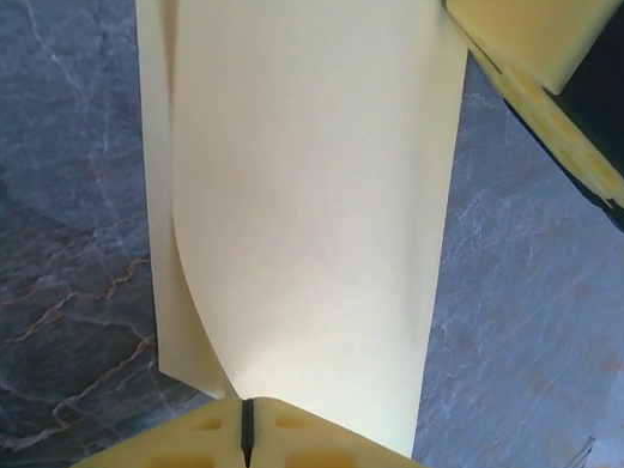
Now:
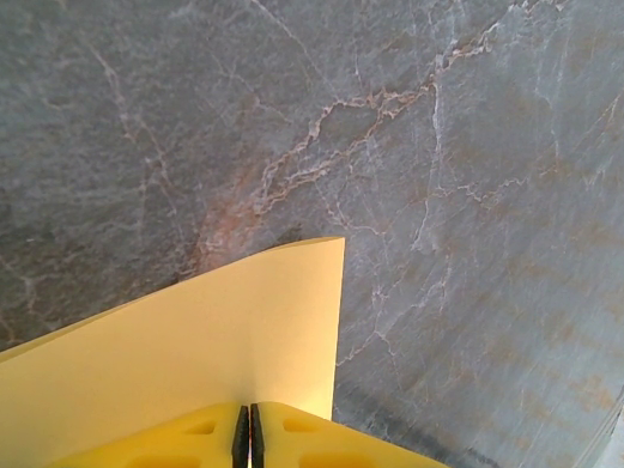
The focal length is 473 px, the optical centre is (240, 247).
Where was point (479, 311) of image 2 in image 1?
[550, 174]
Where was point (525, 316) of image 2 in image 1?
[567, 226]
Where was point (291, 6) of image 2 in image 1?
out of view
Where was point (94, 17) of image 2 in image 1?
out of view
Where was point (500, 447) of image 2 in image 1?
[519, 371]
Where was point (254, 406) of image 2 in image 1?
on the gripper
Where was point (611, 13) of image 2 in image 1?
out of view
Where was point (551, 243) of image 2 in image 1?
hidden
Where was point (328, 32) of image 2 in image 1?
out of view
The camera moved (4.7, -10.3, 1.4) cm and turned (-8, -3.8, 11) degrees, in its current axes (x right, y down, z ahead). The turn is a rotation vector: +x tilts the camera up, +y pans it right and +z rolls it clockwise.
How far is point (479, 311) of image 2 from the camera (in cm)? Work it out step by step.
In image 1: (550, 174)
Lens distortion: small
With the camera's turn undone = (550, 174) rotated by (8, 3.8, -11) degrees = (583, 32)
Disparity in y = 32 - 311 = -279 px
Pixels from centre = 32 - 247 = -215 px
Depth = (focal length × move down - pixels from centre × move ahead) / disparity = (473 × (-10.3) - (-215) × 1.4) / (-279) = (-4871.9 - (-301)) / (-279) = -4570.9 / (-279) = 16.4 cm
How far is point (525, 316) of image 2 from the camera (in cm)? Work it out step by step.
In image 1: (567, 226)
Lens distortion: small
With the camera's turn undone = (567, 226) rotated by (8, 3.8, -11) degrees = (608, 86)
Disparity in y = 86 - 316 = -230 px
Pixels from centre = 86 - 247 = -161 px
Depth = (focal length × move down - pixels from centre × move ahead) / disparity = (473 × (-10.3) - (-161) × 1.4) / (-230) = (-4871.9 - (-225.4)) / (-230) = -4646.5 / (-230) = 20.2 cm
